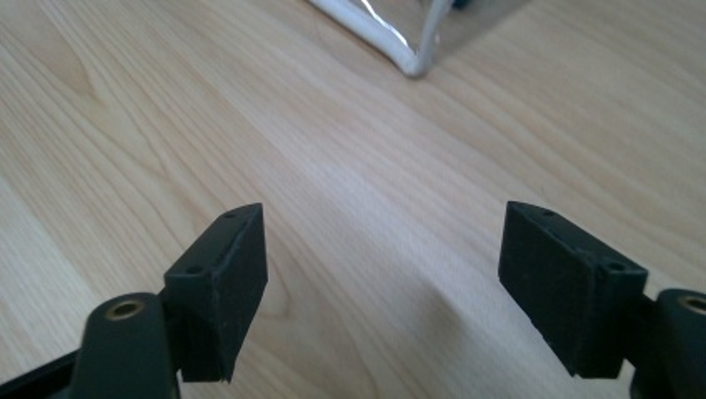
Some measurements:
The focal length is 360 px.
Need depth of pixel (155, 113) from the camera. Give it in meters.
Approximately 0.143m.
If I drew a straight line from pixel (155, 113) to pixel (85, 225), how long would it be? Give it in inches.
It's about 2.0in.
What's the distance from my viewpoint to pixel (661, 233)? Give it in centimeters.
Maybe 14.3cm.
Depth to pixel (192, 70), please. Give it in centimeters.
It's roughly 15.6cm from the lens.
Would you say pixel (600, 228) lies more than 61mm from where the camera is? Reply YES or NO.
YES
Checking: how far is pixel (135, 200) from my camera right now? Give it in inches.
The depth is 4.9in.
